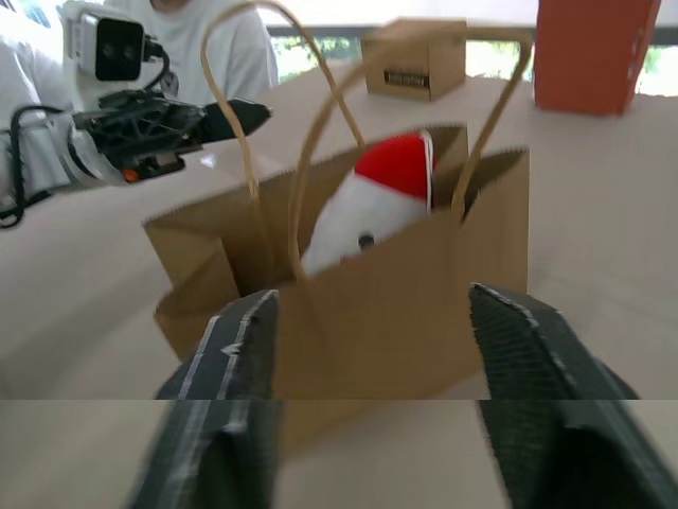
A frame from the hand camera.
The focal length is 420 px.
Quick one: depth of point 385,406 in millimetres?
269mm
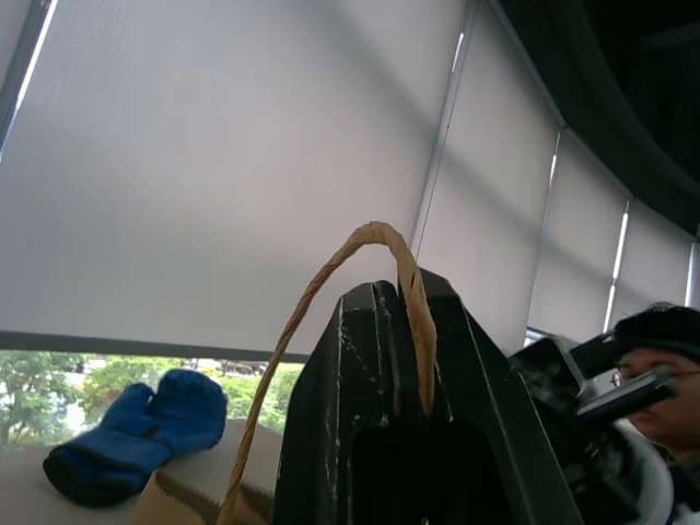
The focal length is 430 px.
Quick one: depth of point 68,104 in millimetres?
602mm
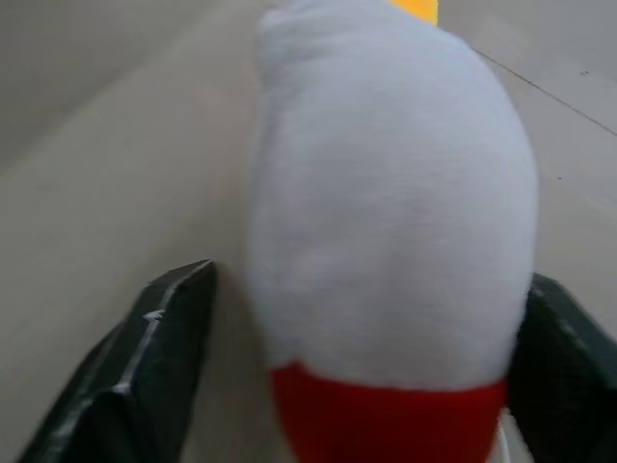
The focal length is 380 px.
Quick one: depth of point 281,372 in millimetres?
70mm
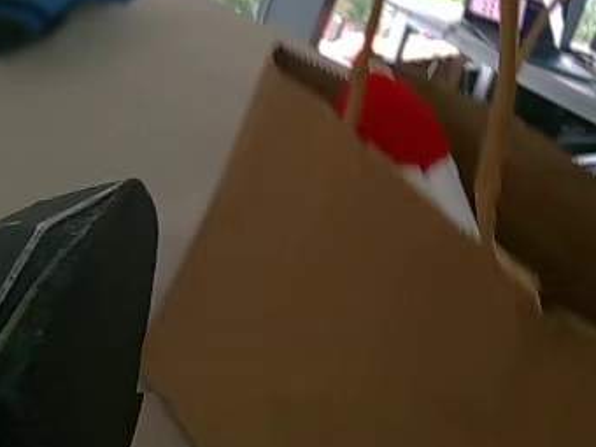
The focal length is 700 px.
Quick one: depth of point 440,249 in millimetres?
202mm
